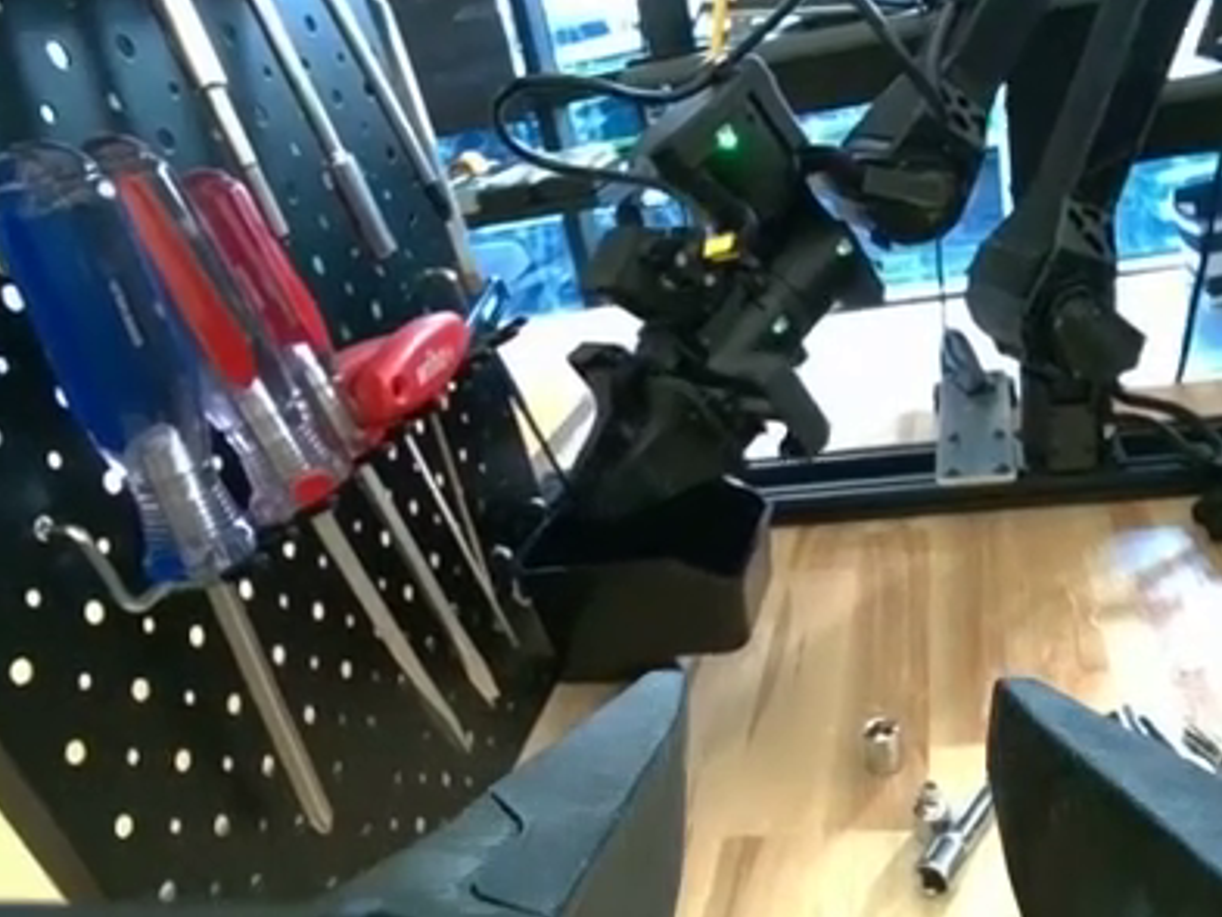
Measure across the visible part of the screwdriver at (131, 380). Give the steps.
Physical span ≈ 20.4 cm
Opposite edges: (23, 147), (332, 813)
Apparent span = √((332 - 23)² + (813 - 147)²) = 734 px
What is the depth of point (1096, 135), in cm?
55.1
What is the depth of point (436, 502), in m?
0.43
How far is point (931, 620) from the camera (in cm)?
55.4
